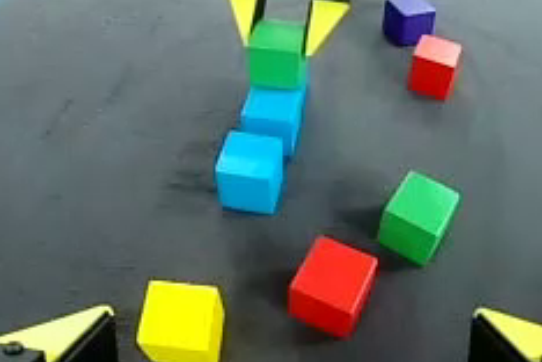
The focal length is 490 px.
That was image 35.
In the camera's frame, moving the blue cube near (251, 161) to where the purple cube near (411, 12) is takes 114 millimeters to the right, 109 millimeters up and 108 millimeters forward.
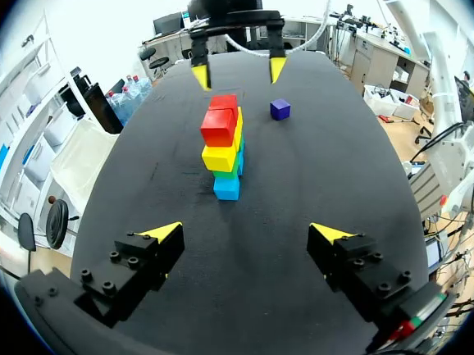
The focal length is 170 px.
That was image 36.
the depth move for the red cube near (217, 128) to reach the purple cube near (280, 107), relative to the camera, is farther
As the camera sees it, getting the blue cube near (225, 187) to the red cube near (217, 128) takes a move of 1 millimeter to the left, 68 millimeters up and 57 millimeters back.
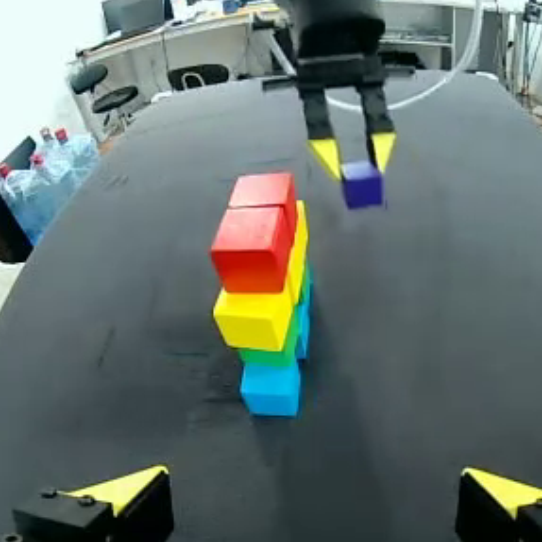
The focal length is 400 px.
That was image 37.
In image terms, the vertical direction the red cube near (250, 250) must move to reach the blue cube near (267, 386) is down.
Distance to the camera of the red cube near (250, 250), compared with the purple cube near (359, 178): closer.
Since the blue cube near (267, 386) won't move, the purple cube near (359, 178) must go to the left in the image to meet it.
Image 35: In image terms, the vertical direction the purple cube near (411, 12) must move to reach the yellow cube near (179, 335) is down.
